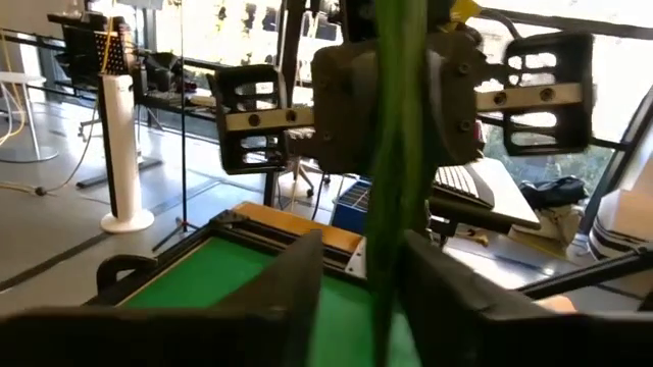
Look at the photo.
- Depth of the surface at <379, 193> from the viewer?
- 0.3 ft
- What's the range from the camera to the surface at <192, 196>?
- 9.3 ft
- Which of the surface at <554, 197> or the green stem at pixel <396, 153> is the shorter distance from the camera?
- the green stem at pixel <396, 153>
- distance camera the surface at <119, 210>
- 7.7 ft
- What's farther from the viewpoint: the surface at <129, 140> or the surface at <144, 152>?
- the surface at <144, 152>
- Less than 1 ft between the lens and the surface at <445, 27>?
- yes
